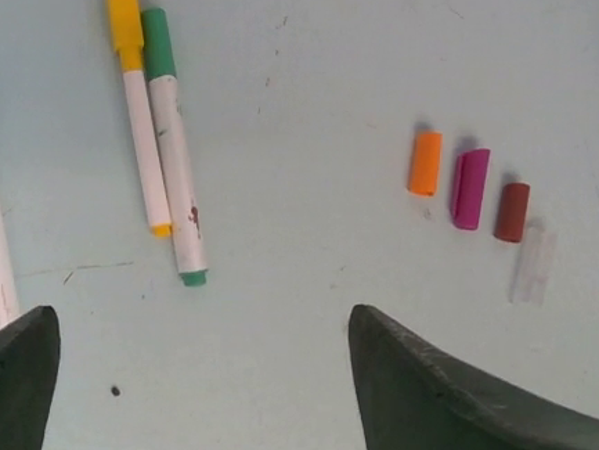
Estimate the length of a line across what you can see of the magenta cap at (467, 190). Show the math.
Actual span: about 4.1 cm
Edges: (463, 229), (473, 149)
Span in pixels = sqrt((473 - 463)^2 + (229 - 149)^2) = 81 px
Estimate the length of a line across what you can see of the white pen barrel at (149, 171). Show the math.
Actual span: about 7.2 cm
Edges: (132, 71), (161, 234)
Span in pixels = sqrt((161 - 132)^2 + (234 - 71)^2) = 166 px
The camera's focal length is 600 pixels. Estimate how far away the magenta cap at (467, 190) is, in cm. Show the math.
Distance = focal length * actual span / span in pixels = 600 * 4.1 / 81 = 30.4 cm
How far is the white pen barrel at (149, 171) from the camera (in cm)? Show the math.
Distance = focal length * actual span / span in pixels = 600 * 7.2 / 166 = 26.0 cm
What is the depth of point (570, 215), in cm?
32.5
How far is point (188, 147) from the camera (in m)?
0.272
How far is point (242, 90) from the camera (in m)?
0.278
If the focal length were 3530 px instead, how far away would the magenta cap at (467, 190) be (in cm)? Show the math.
Distance = focal length * actual span / span in pixels = 3530 * 4.1 / 81 = 178.7 cm
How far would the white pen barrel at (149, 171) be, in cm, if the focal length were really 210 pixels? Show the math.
Distance = focal length * actual span / span in pixels = 210 * 7.2 / 166 = 9.1 cm
